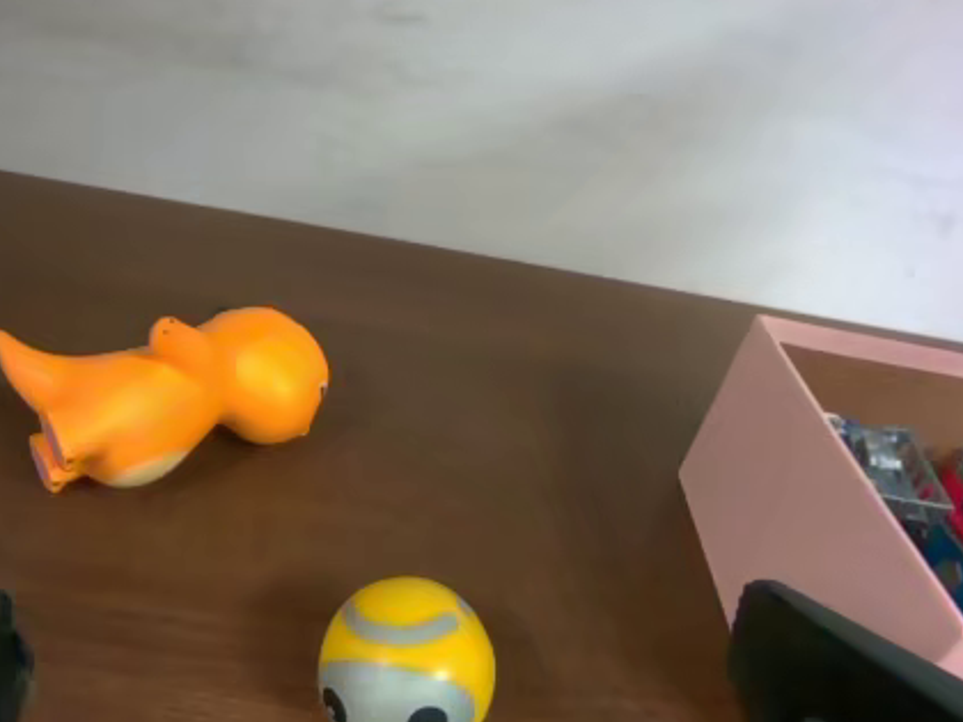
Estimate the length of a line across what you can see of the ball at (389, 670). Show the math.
True size ≈ 5.7 cm
Opposite edges: (319, 670), (494, 670)
Apparent size = 494 - 319 = 175 px
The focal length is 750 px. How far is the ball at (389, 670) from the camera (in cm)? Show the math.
Distance from the camera = focal length · true size / apparent size = 750 · 5.7 / 175 = 24.4 cm
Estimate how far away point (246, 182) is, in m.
0.62
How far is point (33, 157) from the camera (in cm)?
62.0
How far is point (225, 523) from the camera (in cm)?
32.9
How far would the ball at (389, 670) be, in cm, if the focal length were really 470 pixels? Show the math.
Distance from the camera = focal length · true size / apparent size = 470 · 5.7 / 175 = 15.3 cm
